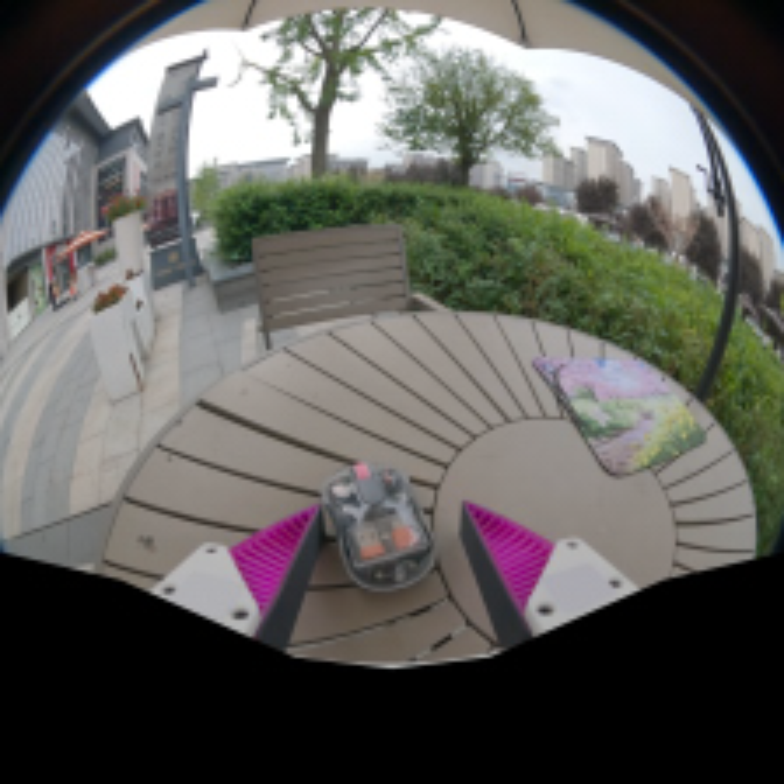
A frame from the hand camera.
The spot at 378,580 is 1.7 centimeters above the table.
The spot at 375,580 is 1.7 centimeters above the table.
